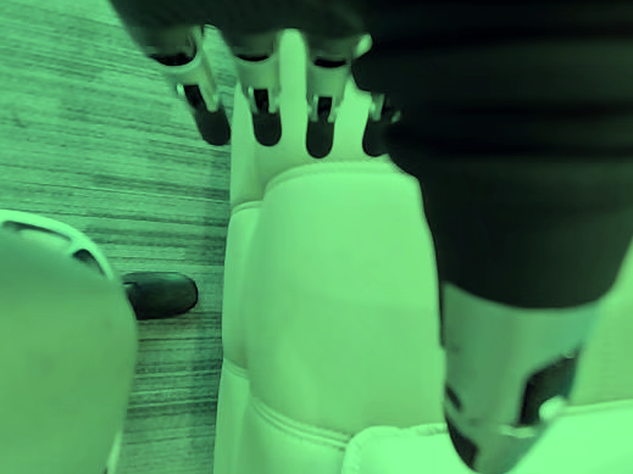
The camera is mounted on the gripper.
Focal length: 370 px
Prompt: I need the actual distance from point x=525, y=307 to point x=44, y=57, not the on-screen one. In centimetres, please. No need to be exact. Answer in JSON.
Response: {"answer_cm": 69}

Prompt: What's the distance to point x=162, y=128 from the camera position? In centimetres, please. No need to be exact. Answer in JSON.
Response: {"answer_cm": 58}

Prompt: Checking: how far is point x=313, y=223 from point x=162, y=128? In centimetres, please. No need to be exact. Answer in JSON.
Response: {"answer_cm": 44}

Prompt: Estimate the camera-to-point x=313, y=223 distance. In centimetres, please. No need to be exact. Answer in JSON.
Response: {"answer_cm": 25}

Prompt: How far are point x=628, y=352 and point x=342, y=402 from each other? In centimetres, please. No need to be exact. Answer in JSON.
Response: {"answer_cm": 28}

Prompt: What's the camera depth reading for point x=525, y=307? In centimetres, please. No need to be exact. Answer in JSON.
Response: {"answer_cm": 6}

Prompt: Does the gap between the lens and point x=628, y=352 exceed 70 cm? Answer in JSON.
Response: {"answer": false}

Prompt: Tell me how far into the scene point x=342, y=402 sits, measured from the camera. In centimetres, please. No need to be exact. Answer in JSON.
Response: {"answer_cm": 24}

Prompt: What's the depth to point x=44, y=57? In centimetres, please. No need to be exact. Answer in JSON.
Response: {"answer_cm": 53}

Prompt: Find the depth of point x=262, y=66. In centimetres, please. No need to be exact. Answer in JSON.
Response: {"answer_cm": 13}

